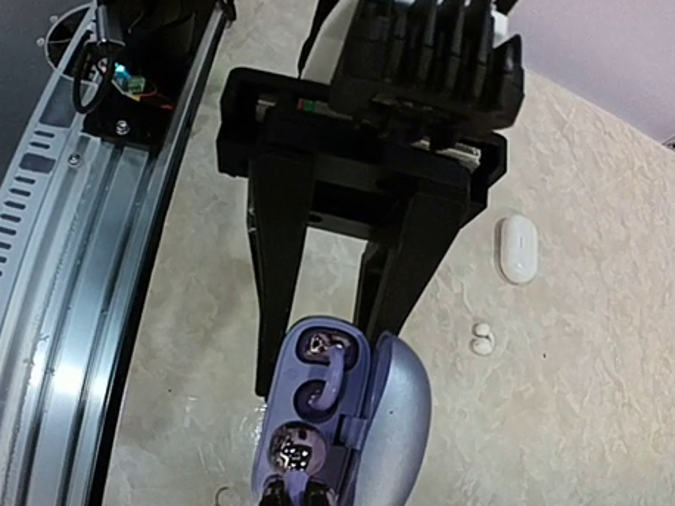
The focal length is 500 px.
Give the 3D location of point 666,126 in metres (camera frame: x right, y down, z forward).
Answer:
(0.546, -0.205, 0.692)

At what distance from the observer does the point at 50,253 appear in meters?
0.329

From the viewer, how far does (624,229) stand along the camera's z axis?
551 millimetres

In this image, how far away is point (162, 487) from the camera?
30.8 centimetres

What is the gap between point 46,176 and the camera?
344 millimetres

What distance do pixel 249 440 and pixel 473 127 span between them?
30.1 cm

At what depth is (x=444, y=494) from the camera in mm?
376

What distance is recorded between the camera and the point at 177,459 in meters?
0.319

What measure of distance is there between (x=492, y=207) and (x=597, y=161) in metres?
0.208

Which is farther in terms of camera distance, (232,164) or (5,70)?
(5,70)

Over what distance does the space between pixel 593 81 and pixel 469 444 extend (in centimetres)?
54.2

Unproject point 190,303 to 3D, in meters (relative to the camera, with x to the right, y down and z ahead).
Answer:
(-0.107, 0.037, 0.356)

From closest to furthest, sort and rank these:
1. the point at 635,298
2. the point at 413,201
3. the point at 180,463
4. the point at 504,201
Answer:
1. the point at 413,201
2. the point at 180,463
3. the point at 504,201
4. the point at 635,298

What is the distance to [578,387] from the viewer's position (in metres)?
0.455

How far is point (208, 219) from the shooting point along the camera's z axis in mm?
381

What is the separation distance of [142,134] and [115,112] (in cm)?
3.1

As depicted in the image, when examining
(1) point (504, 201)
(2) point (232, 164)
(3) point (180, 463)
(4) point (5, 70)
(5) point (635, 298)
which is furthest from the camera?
(5) point (635, 298)

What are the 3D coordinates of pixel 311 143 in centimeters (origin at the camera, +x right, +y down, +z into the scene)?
(-0.8, -3.4, 15.3)

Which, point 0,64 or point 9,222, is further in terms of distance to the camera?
point 0,64

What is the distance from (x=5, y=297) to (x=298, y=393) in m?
0.283

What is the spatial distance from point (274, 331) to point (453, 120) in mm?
88

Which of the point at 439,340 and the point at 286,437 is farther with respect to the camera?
the point at 439,340

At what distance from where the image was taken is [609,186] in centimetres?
56.5
